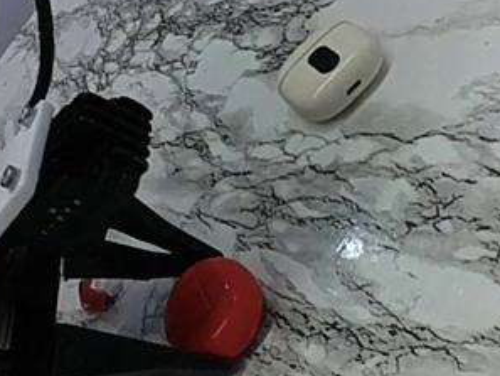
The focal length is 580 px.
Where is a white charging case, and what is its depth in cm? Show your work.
Pixel: (339, 61)
Opposite edges: (293, 107), (368, 32)
Size in the image = sqrt((368 - 293)^2 + (107 - 32)^2) = 106 px
Physical size: about 5.2 cm
Distance = focal length * physical size / size in the image = 580 * 5.2 / 106 = 28.5 cm
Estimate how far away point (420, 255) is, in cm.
22.1
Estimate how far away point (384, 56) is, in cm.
29.3
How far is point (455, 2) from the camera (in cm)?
28.8
